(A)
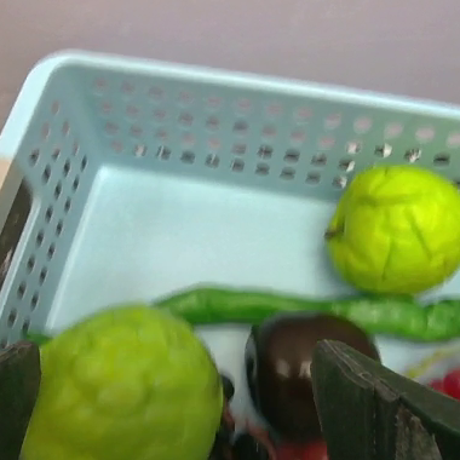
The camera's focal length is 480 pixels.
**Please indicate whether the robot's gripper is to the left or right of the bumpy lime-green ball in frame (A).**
right

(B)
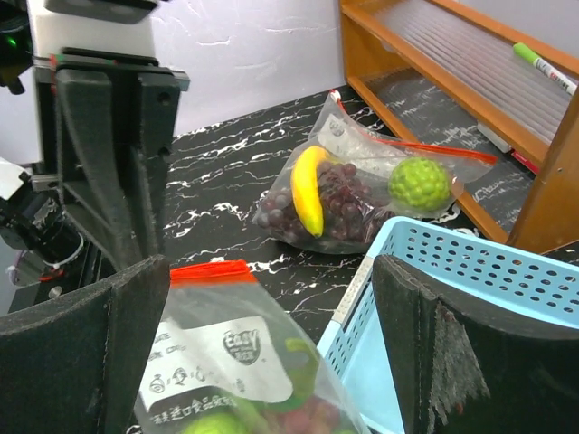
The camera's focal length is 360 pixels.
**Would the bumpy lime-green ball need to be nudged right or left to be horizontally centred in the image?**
left

